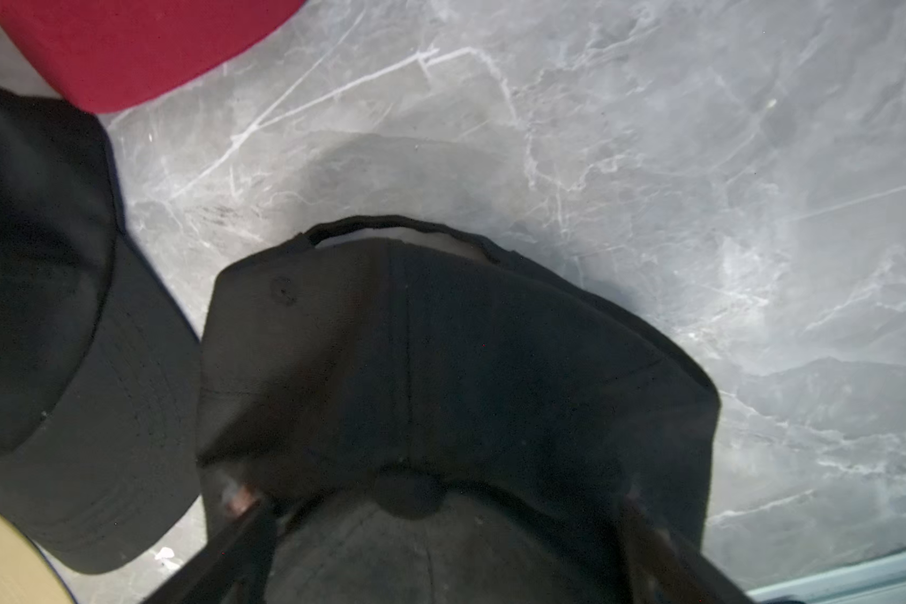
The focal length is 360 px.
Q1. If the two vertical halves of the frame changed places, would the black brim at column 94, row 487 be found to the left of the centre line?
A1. No

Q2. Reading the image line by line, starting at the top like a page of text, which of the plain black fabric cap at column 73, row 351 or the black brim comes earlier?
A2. The plain black fabric cap

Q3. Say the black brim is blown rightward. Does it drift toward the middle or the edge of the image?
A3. The middle

